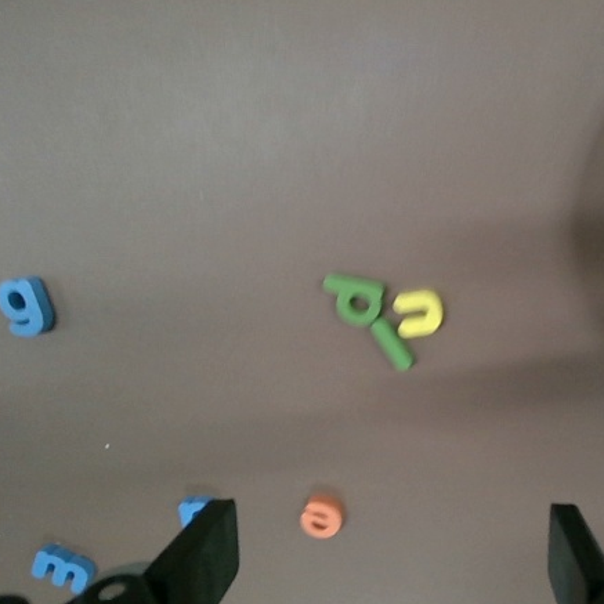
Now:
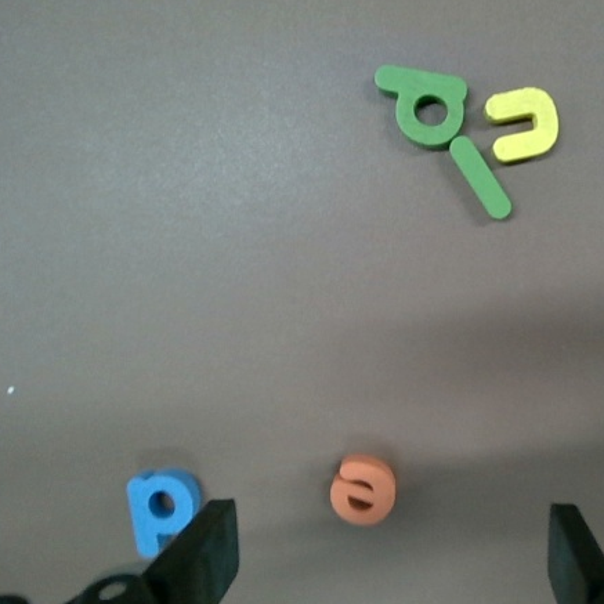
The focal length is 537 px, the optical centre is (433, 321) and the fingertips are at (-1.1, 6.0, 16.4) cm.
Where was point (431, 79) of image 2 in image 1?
[360, 285]
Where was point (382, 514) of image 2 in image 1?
[334, 532]
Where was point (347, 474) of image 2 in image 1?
[311, 508]
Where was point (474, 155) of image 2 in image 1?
[387, 331]
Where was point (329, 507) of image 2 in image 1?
[299, 528]
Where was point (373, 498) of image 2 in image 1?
[328, 522]
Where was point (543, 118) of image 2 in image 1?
[432, 311]
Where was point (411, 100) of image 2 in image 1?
[346, 298]
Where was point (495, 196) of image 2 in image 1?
[401, 355]
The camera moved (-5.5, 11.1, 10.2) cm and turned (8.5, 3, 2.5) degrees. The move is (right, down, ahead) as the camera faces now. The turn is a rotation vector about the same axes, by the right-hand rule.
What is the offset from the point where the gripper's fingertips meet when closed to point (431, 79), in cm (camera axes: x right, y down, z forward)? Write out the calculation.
Same point in image 1: (360, 285)
Lens distortion: small
Without the rotation = (360, 285) rotated by (-8.5, -3, -2.5) degrees = (331, 369)
Shift in y = 369 - 79 = 290 px
Pixels from centre = 369 - 321 = 48 px
Depth = (focal length × move down - pixels from centre × move ahead) / shift = (537 × 11.1 - 48 × 10.2) / 290 = (5960.7 - 489.6) / 290 = 5471.1 / 290 = 18.9 cm
Right of the camera = (x - centre x) × depth / focal length = (431 - 433) × 18.9 / 537 = -0.1 cm
Down from the camera = (y - centre y) × depth / focal length = (79 - 321) × 18.9 / 537 = -8.5 cm
Offset = (right, down, depth) - fingertips = (-0.1, -8.5, 18.9) - (-1.1, 6.0, 16.4) = (1.0, -14.5, 2.5) cm
Would the fingertips close on that exact spot? no
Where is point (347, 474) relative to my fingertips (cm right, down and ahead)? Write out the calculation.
Same point in image 1: (311, 508)
Lens distortion: small
Without the rotation = (311, 508) rotated by (-8.5, -3, -2.5) degrees = (282, 613)
Shift in y = 613 - 474 = 139 px
Pixels from centre = 613 - 321 = 292 px
Depth = (focal length × move down - pixels from centre × move ahead) / shift = (537 × 11.1 - 292 × 10.2) / 139 = (5960.7 - 2978.4) / 139 = 2982.3 / 139 = 21.5 cm
Right of the camera = (x - centre x) × depth / focal length = (347 - 433) × 21.5 / 537 = -3.4 cm
Down from the camera = (y - centre y) × depth / focal length = (474 - 321) × 21.5 / 537 = 6.1 cm
Offset = (right, down, depth) - fingertips = (-3.4, 6.1, 21.5) - (-1.1, 6.0, 16.4) = (-2.3, 0.1, 5.1) cm
Would the fingertips close on that exact spot? no
